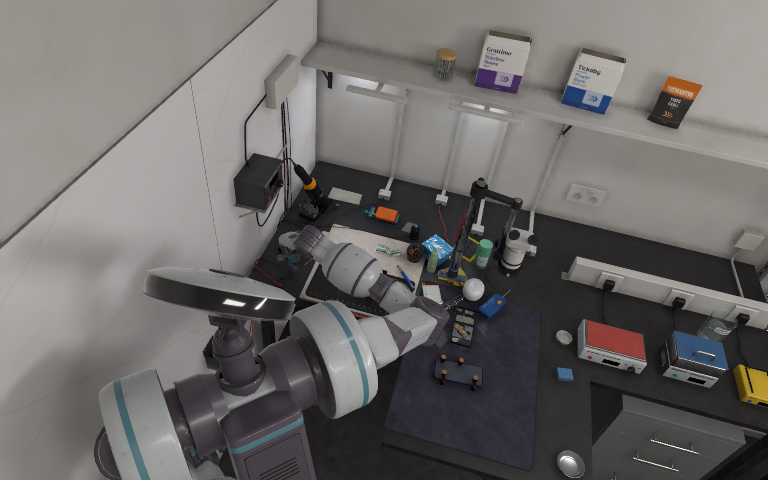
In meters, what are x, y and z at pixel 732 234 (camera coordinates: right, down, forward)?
(1.434, -0.023, 2.216)

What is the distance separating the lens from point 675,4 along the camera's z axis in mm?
1713

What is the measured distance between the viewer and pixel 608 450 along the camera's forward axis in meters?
2.10

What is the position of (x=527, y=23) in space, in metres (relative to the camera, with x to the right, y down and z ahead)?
(0.497, -0.750, 1.865)

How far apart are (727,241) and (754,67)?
0.77 m

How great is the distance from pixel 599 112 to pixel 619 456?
1.32 meters

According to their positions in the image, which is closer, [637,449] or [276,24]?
[276,24]

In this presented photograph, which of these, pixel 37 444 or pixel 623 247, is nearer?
pixel 37 444

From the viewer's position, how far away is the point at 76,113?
95.2 centimetres

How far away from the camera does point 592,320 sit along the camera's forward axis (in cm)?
198.1

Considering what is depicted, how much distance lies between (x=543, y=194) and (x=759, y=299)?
934 mm

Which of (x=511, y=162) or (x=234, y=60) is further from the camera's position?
(x=511, y=162)

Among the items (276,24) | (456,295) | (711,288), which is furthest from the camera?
(711,288)

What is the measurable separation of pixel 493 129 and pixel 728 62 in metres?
0.81

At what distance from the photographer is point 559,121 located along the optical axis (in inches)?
74.15

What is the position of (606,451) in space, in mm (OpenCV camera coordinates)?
(871, 828, 2108)

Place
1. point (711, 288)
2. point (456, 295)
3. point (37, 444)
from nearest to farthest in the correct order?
point (37, 444), point (456, 295), point (711, 288)

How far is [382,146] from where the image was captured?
7.747 feet

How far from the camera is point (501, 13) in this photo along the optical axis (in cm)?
186.4

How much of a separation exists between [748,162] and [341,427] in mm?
1872

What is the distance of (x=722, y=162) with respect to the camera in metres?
2.02

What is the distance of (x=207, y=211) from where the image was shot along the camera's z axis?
5.049ft

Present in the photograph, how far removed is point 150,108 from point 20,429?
679 mm
